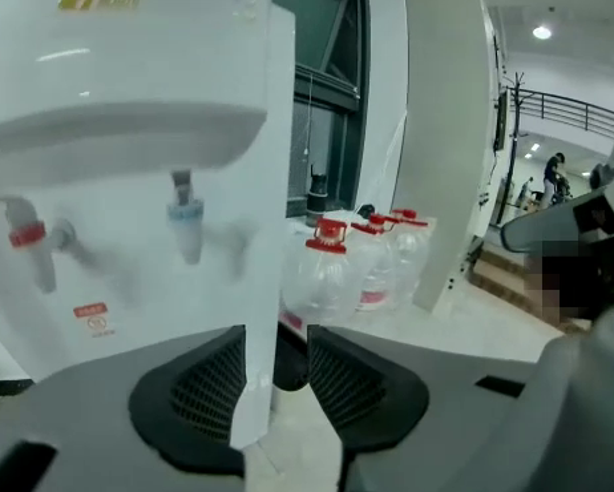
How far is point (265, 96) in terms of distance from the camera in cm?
12.8

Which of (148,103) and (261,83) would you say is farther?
(261,83)

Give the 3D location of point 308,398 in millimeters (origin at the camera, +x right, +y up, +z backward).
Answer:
(18, -421, -493)

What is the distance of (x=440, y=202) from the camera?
90.1 cm

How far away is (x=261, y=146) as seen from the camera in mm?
154

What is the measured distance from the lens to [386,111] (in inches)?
37.89

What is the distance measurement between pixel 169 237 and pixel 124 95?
116mm

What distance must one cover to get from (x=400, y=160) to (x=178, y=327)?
117.4 centimetres

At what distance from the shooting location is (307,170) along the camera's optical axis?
1.506m

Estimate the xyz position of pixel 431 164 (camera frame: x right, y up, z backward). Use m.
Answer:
(0.623, 0.386, -0.886)

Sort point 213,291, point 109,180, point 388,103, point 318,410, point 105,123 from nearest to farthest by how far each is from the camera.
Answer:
point 105,123
point 109,180
point 213,291
point 318,410
point 388,103

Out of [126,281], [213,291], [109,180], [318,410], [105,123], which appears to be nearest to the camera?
[105,123]

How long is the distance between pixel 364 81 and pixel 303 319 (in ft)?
4.218

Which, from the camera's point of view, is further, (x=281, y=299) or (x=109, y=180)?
(x=281, y=299)

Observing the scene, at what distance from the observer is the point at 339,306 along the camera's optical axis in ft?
1.965

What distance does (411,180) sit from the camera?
98.5 cm

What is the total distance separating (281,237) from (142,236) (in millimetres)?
130

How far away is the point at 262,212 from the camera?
181 millimetres

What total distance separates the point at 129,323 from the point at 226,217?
0.151m

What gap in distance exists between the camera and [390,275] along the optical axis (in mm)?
753

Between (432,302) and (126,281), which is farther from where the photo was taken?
(432,302)

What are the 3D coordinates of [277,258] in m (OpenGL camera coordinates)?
(-0.032, -0.014, -0.212)

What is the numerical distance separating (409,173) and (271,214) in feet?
3.409
